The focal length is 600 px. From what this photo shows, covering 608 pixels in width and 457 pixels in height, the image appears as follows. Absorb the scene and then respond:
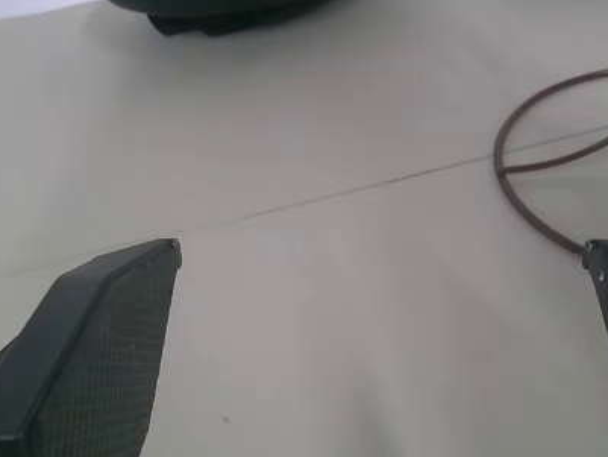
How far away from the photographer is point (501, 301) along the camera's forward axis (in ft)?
0.65

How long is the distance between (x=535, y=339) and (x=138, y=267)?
0.452ft

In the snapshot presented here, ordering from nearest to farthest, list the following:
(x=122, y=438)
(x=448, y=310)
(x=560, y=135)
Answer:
(x=122, y=438) → (x=448, y=310) → (x=560, y=135)

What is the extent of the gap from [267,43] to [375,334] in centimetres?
27.0

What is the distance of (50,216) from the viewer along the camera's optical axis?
11.48 inches

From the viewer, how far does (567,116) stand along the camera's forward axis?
272 millimetres

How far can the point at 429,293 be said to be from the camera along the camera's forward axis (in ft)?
0.68

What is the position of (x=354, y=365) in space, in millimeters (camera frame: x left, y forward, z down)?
(-16, 189, 43)

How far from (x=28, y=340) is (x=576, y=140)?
247mm

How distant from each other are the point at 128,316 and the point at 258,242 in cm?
16.6

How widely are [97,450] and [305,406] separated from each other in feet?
0.38

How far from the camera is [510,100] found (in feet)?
0.96

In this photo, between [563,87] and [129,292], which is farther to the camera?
[563,87]

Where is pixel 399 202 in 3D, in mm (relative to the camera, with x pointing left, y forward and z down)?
(-40, 249, -11)

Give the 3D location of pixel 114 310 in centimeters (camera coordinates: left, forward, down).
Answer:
(2.4, 7.6, 1.0)

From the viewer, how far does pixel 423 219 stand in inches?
9.36

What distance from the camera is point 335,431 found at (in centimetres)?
17.3

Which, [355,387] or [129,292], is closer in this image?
[129,292]

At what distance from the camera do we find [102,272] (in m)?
0.08

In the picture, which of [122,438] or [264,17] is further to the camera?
[264,17]

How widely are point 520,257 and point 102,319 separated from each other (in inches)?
6.78

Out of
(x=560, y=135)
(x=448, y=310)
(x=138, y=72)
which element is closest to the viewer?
(x=448, y=310)

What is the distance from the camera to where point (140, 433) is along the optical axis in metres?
0.09
